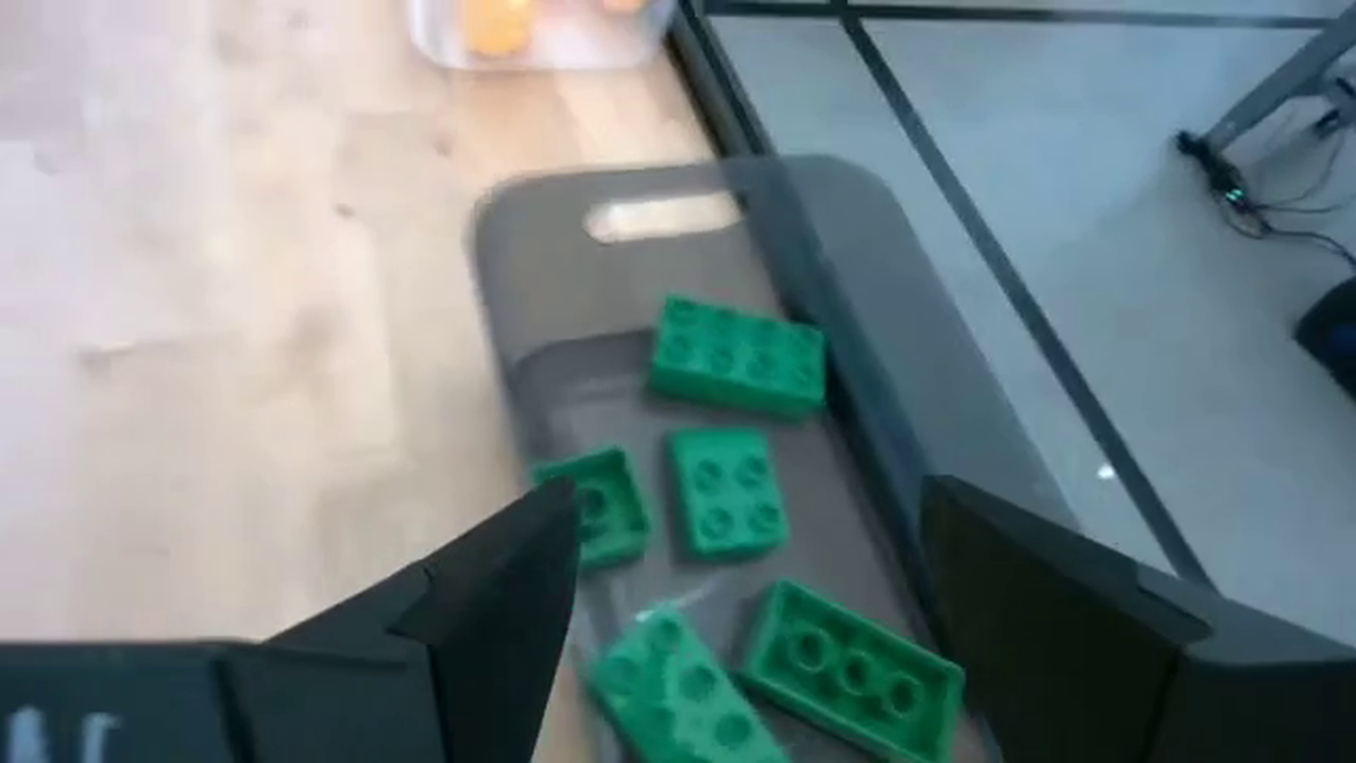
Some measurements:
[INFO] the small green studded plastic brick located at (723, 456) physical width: 3.3 cm
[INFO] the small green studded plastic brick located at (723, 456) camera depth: 22.8 cm
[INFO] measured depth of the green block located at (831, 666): 20.1 cm
